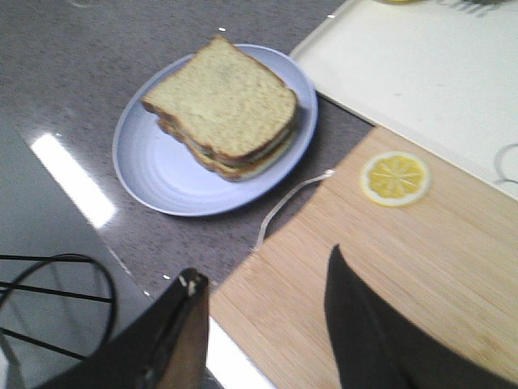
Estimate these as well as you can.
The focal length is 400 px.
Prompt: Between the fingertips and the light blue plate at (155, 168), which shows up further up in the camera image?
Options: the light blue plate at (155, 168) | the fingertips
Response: the light blue plate at (155, 168)

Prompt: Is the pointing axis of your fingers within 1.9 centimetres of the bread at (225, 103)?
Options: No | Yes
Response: No

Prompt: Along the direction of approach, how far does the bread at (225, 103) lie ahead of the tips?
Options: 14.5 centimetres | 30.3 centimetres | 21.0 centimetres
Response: 30.3 centimetres

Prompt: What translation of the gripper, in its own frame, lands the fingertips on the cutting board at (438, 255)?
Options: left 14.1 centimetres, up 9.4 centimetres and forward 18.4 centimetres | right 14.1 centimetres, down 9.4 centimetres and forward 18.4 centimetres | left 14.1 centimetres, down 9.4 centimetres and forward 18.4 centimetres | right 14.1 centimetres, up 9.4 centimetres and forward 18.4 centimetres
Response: right 14.1 centimetres, down 9.4 centimetres and forward 18.4 centimetres

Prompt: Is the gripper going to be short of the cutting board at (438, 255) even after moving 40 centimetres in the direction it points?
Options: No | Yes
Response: No

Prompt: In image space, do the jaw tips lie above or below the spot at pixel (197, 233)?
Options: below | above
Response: below

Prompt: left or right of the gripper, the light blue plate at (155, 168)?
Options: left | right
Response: left

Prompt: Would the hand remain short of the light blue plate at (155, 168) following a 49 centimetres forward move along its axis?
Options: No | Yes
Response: No

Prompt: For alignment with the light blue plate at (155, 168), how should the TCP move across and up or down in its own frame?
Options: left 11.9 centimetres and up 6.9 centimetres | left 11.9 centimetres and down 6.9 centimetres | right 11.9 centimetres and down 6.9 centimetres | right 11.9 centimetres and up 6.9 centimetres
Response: left 11.9 centimetres and down 6.9 centimetres

